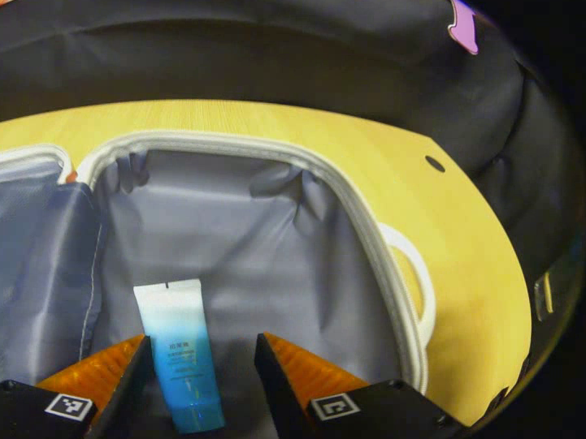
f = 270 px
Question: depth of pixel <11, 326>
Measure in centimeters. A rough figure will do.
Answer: 6 centimeters.

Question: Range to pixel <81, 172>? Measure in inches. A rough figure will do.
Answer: 5 inches.

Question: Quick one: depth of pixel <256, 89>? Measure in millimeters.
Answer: 391 millimeters.

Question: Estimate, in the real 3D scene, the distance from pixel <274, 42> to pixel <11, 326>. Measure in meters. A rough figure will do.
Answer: 0.48 meters.

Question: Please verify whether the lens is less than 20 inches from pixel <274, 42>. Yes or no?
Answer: Yes.

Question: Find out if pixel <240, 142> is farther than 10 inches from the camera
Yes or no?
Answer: No.

